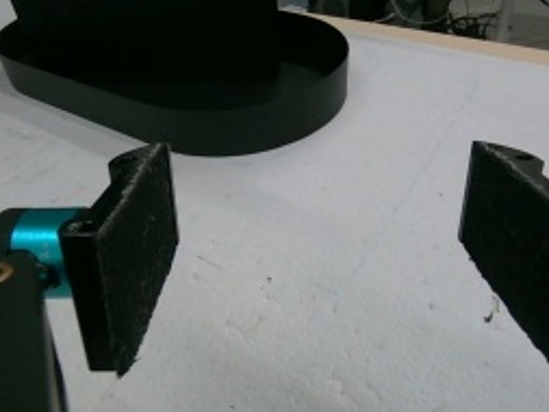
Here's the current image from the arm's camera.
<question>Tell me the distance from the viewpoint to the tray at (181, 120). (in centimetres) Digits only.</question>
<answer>26</answer>
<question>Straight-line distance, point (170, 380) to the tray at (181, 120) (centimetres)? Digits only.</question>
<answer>14</answer>
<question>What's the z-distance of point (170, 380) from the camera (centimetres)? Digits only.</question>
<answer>17</answer>
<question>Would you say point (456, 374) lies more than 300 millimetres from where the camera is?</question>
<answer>no</answer>
